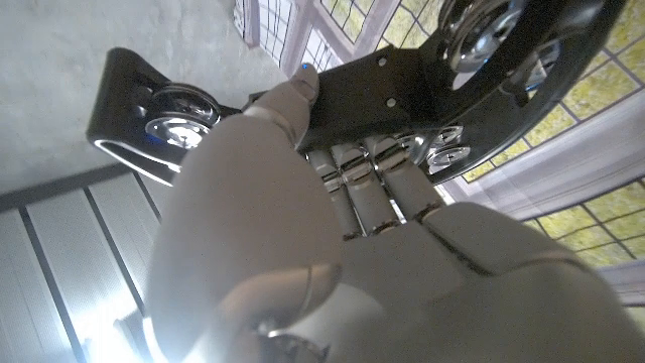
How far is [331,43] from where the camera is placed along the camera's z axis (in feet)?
2.29

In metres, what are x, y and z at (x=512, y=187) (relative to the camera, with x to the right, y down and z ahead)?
(0.417, 0.000, 0.479)

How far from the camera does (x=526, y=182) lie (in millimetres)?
456

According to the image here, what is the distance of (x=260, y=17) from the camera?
3.095ft

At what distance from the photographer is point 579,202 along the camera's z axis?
408 mm

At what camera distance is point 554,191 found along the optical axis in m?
0.43

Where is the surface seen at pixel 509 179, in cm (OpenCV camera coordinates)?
(41.1, -1.4, 47.8)

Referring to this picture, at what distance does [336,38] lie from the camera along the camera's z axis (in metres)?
0.68

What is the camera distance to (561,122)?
0.39 meters

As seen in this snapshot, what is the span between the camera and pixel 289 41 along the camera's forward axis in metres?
0.85

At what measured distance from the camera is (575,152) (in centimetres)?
38.7
